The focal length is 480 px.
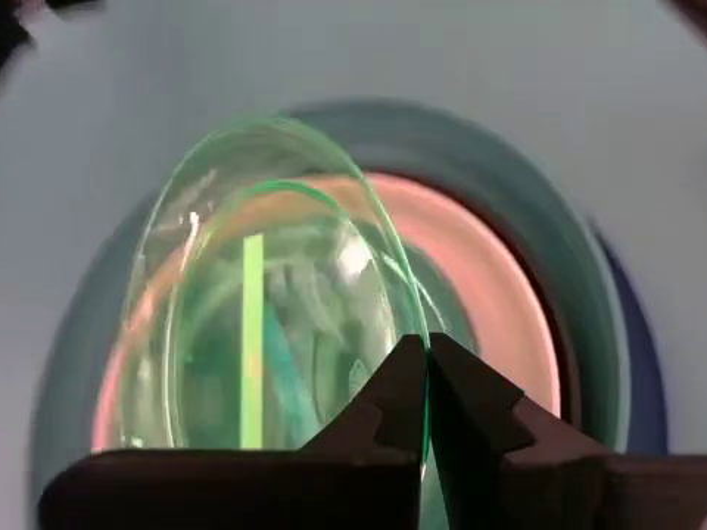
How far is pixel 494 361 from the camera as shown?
0.554 ft

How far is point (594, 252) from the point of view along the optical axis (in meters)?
0.17

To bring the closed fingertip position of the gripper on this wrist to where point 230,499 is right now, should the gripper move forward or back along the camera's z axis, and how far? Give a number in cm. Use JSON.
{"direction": "back", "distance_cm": 7.3}

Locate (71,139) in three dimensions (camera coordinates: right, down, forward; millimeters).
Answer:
(-228, -102, 396)

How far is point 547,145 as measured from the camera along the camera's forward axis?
0.766 feet

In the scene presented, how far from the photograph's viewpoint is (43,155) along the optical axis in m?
0.40

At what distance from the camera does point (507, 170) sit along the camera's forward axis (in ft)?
0.64

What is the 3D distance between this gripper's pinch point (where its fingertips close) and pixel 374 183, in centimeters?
12.1

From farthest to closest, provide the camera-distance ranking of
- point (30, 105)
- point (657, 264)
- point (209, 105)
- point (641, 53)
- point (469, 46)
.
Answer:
point (30, 105) > point (209, 105) > point (469, 46) > point (641, 53) > point (657, 264)

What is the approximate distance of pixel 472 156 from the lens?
204 mm

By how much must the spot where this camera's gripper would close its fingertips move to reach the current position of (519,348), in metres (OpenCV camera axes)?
(0.044, 0.010, 0.059)

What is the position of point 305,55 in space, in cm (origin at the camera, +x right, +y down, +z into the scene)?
(-3.2, -14.4, 33.0)

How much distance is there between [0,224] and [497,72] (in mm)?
383

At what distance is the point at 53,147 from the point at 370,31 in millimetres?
276

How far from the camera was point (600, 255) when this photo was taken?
172 mm

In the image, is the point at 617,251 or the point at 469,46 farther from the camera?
the point at 469,46

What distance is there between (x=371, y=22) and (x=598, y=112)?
165 millimetres

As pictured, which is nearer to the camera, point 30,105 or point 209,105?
point 209,105

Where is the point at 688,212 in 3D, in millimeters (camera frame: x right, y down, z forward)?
(143, -22, 195)

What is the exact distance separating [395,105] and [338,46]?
0.12 meters

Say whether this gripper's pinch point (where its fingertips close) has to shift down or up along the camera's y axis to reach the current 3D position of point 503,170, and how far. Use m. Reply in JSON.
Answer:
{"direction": "up", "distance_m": 0.060}

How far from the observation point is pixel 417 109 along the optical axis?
22.3 cm

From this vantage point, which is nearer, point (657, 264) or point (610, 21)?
point (657, 264)

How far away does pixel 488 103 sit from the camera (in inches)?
10.11

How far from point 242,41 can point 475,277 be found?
28.2 cm

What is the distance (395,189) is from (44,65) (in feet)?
1.40

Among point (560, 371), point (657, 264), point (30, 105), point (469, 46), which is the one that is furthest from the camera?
point (30, 105)
